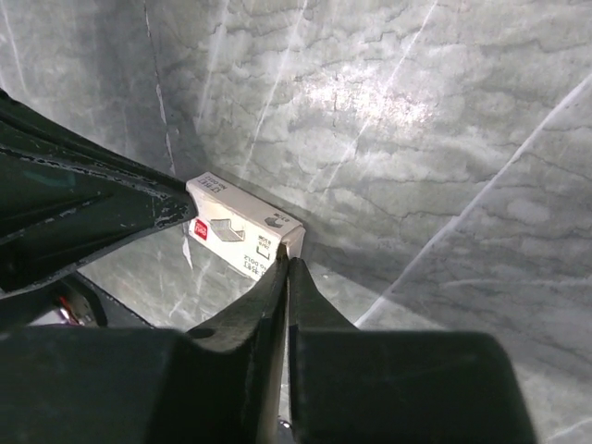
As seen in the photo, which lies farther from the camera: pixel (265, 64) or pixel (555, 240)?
Pixel (265, 64)

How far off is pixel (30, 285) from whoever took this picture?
Roughly 14.7 centimetres

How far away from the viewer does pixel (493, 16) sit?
Roughly 8.4 centimetres

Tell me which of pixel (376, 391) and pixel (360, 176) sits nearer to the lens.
Pixel (376, 391)

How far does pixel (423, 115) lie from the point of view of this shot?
Roughly 10.4 centimetres

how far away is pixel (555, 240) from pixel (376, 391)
Roughly 9.4 centimetres

